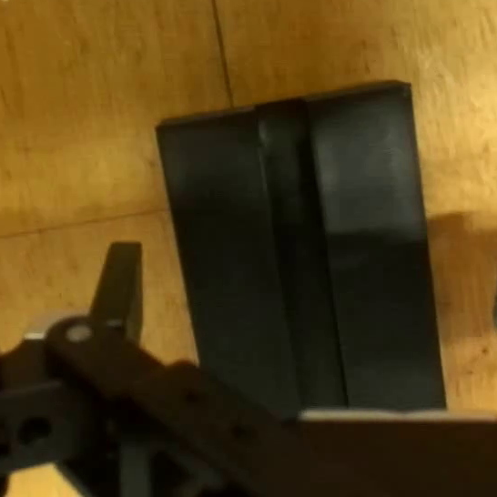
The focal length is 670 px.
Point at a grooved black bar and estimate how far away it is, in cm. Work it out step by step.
Position in the image: (361, 117)
Edge pixels: (328, 256), (427, 243)
Apparent size = √((427 - 328)² + (256 - 243)²) = 100 px
Physical size ≈ 2.4 cm
Distance from the camera = focal length × physical size / apparent size = 670 × 2.4 / 100 = 16.1 cm
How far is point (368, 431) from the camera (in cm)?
9.1
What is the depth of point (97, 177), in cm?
18.6
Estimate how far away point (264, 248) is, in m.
0.166
